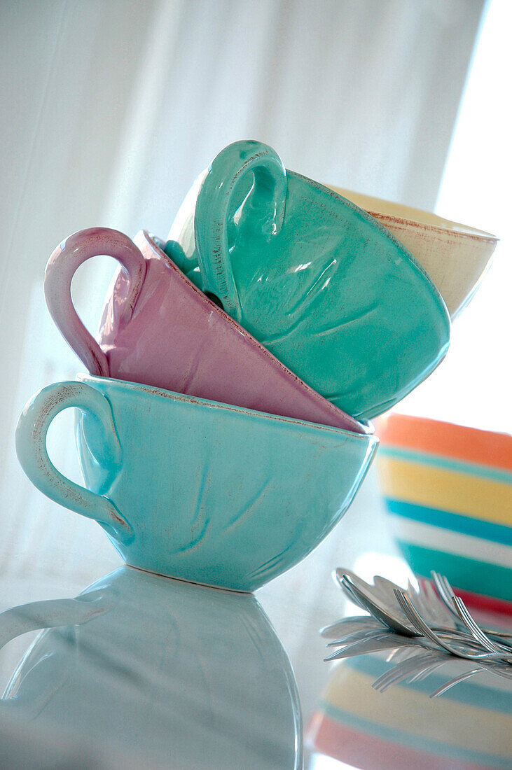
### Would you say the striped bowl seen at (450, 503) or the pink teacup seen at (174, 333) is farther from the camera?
The striped bowl.

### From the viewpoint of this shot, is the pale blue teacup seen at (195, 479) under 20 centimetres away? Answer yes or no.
No.

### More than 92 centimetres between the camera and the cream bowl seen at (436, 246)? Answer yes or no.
No.

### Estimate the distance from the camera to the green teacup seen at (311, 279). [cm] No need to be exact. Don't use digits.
Forty-one centimetres.

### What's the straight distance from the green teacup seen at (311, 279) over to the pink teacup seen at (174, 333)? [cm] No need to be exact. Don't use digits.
Six centimetres.

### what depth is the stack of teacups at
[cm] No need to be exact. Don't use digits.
Forty centimetres.

